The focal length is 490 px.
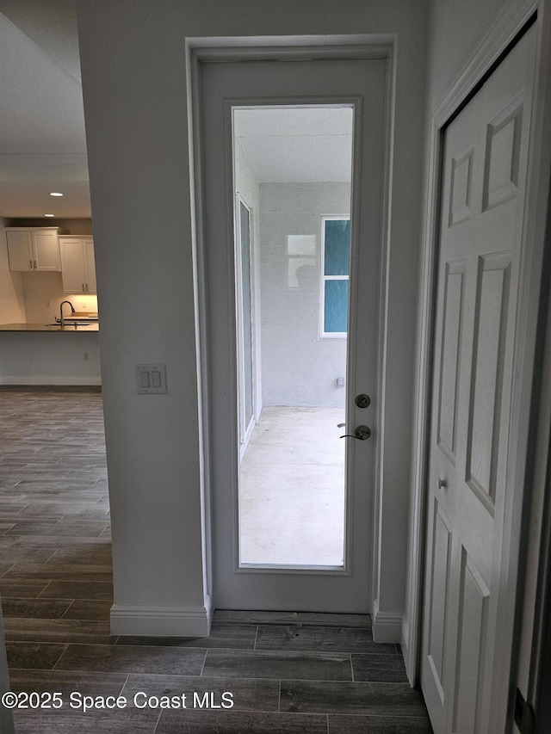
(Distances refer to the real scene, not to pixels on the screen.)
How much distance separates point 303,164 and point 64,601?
8.01 feet

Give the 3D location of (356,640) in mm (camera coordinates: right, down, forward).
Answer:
(348, 1172, 2078)

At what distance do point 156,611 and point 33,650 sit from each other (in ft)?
1.72

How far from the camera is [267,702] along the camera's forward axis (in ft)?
5.82

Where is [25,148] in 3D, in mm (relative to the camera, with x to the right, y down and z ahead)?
(-2376, -2077, 4609)

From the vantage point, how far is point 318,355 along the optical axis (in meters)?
2.70

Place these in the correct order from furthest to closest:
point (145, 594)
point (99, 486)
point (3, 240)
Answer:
point (3, 240) → point (99, 486) → point (145, 594)

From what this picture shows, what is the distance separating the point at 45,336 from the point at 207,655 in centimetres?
643

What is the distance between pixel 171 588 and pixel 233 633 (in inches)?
13.3

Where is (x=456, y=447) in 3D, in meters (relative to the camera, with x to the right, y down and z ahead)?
(0.52, 0.23, 1.40)

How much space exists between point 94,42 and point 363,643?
8.49 feet

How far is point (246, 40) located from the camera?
176 centimetres

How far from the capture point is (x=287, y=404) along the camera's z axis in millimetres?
2609

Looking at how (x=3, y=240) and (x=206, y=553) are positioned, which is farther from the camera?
(x=3, y=240)

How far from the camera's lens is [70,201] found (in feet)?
22.0

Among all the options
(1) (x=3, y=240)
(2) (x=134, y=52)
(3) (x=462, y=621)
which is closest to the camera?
(3) (x=462, y=621)

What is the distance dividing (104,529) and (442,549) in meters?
2.27

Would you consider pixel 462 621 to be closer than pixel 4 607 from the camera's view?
Yes

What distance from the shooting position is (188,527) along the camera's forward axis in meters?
2.07

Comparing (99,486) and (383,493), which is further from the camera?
(99,486)

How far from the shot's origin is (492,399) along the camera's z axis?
1116 millimetres

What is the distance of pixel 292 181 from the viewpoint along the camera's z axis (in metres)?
2.51

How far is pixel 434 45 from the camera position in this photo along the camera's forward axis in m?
1.61
